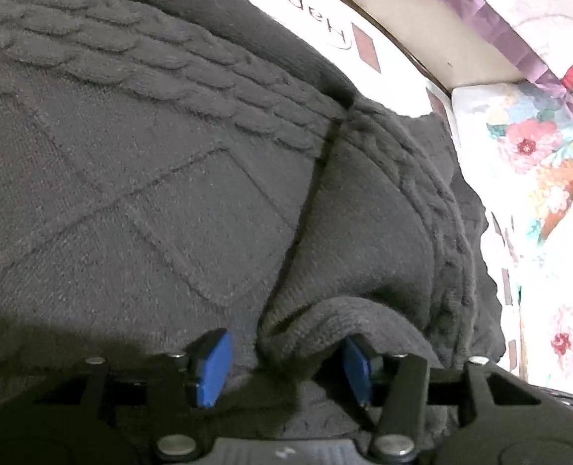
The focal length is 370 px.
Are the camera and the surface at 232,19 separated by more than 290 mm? No
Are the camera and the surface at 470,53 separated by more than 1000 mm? No
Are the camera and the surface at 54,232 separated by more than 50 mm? Yes
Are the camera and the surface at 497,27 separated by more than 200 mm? Yes
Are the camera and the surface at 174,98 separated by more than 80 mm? Yes
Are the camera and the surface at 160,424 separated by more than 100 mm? No
